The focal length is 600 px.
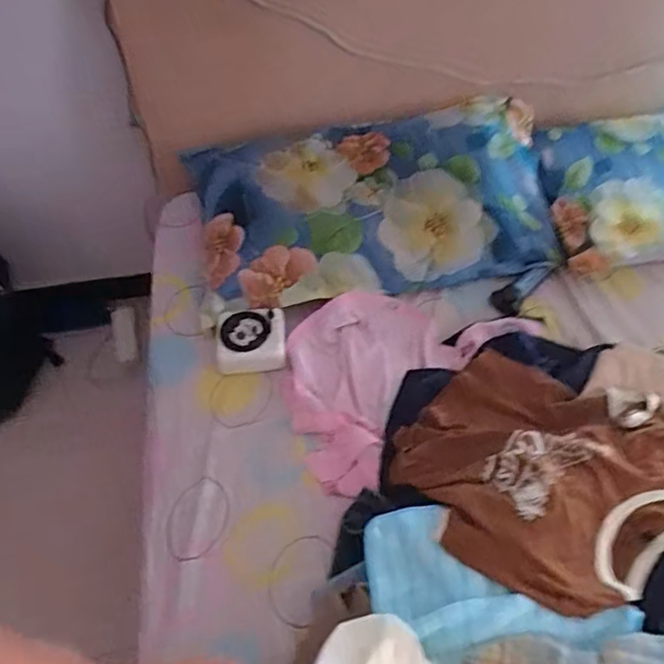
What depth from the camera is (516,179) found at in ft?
3.919

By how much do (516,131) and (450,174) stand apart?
230 millimetres

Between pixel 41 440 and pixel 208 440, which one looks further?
pixel 41 440

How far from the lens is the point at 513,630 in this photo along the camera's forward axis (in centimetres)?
67.8

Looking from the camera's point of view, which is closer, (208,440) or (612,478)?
(612,478)

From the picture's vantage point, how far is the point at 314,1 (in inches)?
46.16

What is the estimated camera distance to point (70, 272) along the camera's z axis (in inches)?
67.08

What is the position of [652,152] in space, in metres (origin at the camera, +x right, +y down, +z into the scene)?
(0.716, -0.400, 1.248)

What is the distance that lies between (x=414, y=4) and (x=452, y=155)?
1.064 feet

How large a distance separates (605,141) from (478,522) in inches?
37.28

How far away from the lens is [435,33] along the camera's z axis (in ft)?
3.875

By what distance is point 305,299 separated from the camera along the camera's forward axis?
1.123 m

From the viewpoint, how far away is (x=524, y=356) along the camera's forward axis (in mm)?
1013

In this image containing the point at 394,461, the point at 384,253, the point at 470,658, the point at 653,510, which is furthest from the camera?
the point at 384,253

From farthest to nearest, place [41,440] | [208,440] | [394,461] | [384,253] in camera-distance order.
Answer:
[41,440] > [384,253] > [208,440] > [394,461]

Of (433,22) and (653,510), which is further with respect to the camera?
(433,22)

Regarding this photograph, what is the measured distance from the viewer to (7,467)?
170.5 centimetres

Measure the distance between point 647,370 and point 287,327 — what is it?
0.632 metres

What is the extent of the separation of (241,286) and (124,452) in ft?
2.718

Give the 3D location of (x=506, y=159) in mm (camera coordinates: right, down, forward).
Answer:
(368, -363, 1207)

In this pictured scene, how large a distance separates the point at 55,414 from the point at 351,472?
109.7 cm

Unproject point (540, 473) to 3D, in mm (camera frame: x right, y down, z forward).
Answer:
(281, 189, 805)

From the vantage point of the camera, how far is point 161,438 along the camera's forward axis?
104.5 centimetres
